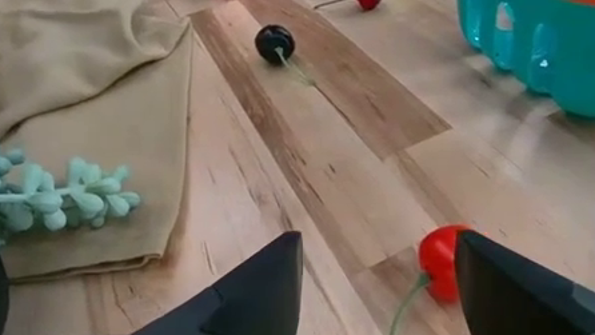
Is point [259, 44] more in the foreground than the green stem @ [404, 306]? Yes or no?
No
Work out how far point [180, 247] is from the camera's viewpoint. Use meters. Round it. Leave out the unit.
0.19
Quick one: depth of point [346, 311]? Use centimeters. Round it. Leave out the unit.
16
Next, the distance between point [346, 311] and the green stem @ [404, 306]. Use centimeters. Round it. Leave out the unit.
2
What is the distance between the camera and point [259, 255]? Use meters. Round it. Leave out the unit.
0.09
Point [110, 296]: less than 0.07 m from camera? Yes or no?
No
